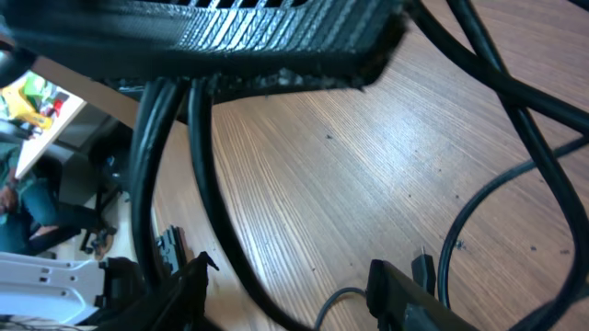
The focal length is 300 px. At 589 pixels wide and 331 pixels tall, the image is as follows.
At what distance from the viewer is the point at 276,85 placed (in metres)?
0.06

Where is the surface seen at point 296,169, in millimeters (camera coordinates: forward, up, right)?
(492, -8, 9)

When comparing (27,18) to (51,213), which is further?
(51,213)

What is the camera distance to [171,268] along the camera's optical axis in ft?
1.71

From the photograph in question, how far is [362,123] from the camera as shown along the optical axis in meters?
0.46

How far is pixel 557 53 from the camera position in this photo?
34.9cm

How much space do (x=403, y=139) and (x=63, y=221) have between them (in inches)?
95.01

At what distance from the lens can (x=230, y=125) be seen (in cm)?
64.0

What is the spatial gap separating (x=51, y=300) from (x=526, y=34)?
65.1 centimetres

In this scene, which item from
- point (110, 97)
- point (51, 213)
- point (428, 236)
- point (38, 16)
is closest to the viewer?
point (38, 16)

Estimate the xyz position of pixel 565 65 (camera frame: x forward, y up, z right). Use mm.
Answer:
(339, 114, 314)

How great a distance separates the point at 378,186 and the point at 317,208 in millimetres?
96

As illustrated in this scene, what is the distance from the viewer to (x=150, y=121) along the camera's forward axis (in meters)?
0.07

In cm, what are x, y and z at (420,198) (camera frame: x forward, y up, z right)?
(36.8, -4.1, 15.9)

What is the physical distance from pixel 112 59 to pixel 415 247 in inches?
14.12

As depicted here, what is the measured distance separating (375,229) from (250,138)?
12.16 inches

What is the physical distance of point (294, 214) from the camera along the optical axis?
0.46m

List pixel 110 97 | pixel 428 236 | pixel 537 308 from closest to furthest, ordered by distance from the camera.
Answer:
pixel 537 308
pixel 428 236
pixel 110 97

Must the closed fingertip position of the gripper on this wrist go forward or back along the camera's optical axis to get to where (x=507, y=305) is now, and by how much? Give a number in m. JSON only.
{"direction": "forward", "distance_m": 0.189}

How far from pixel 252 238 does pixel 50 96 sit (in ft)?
6.73

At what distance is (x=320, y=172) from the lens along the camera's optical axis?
0.46 meters

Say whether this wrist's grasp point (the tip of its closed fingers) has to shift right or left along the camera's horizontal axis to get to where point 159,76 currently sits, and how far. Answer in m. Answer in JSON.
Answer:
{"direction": "left", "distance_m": 0.031}

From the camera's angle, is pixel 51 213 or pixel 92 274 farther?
pixel 51 213

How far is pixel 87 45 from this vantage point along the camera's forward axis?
0.203 feet

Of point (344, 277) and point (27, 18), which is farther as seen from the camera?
point (344, 277)

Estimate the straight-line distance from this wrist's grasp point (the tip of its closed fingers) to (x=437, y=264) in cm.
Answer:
29.5

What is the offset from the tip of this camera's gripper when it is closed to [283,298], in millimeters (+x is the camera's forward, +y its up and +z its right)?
(319, -151, -10)
